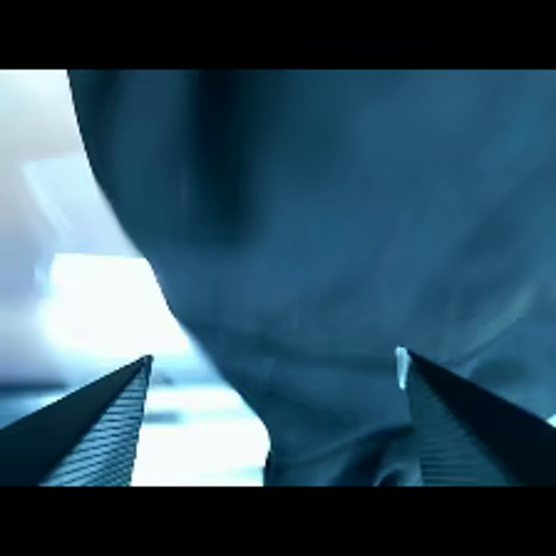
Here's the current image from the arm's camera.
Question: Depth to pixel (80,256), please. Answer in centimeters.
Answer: I'd say 22.8cm.

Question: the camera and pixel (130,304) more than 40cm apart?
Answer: No.

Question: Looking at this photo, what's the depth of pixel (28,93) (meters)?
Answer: Close to 0.188m.

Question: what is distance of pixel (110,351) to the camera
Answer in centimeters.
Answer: Pixel (110,351) sits about 25.7cm away.

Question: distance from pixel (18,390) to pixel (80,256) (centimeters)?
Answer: Around 7.0cm.

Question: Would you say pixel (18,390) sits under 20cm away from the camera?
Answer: No.

